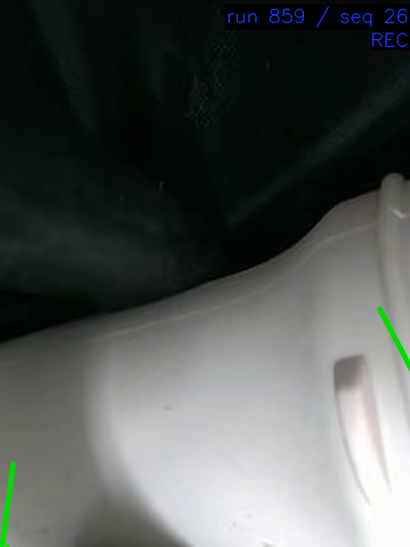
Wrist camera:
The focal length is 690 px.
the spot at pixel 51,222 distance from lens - 6.3 centimetres
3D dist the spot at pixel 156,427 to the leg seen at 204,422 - 0.6 centimetres
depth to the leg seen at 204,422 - 7.4 centimetres
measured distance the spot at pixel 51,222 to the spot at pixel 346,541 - 4.2 centimetres
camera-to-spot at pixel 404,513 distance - 6.2 centimetres
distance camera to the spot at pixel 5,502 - 8.8 centimetres
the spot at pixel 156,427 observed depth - 7.7 centimetres
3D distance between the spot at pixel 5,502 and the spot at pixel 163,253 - 4.1 centimetres
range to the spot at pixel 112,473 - 7.9 centimetres
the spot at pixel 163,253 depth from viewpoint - 7.5 centimetres
